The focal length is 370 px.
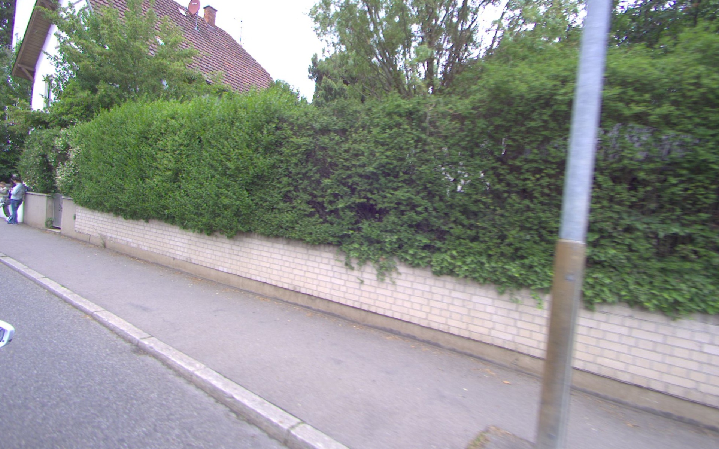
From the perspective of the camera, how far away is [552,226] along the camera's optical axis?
3715 millimetres

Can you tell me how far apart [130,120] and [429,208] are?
6.42m

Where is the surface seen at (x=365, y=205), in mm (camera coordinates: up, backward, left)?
(416, -5442, -62)

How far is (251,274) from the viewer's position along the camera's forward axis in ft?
20.7

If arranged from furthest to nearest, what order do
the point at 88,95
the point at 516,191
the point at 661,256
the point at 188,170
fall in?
1. the point at 88,95
2. the point at 188,170
3. the point at 516,191
4. the point at 661,256

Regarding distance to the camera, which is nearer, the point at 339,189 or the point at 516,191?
the point at 516,191

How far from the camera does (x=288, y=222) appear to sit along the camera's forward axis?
557cm

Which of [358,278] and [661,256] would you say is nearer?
[661,256]

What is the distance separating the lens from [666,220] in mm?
3421

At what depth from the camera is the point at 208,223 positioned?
667cm

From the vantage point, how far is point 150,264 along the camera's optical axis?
7.68 m

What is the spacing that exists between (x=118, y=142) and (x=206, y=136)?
9.83 feet

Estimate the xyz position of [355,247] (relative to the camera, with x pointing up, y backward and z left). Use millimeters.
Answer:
(-171, -5092, 82)

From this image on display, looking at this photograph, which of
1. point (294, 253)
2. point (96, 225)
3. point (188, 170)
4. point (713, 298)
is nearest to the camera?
point (713, 298)

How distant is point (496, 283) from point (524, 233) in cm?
62

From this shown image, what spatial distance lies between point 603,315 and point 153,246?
817 cm

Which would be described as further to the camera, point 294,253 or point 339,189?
point 294,253

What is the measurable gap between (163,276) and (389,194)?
15.2 ft

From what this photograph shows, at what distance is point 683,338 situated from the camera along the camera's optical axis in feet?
10.7

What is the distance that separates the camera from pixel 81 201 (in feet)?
32.2

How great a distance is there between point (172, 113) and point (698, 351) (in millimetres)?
8325

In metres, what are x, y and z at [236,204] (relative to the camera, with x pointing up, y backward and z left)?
(0.48, -6.01, 2.02)

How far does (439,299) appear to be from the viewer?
4.49 m
